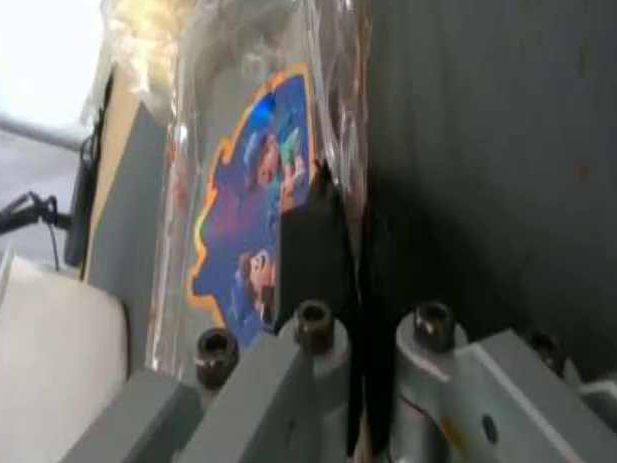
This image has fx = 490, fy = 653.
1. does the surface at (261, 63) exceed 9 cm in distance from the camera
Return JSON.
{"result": true}
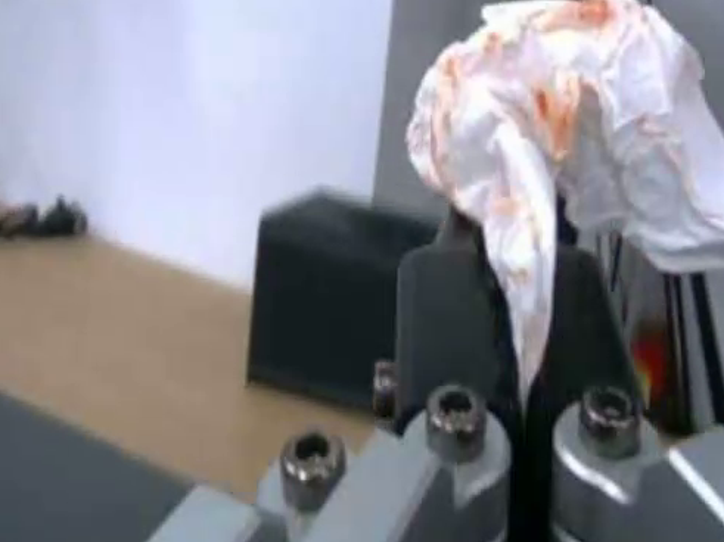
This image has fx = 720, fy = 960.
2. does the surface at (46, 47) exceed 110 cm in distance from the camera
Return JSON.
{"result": false}
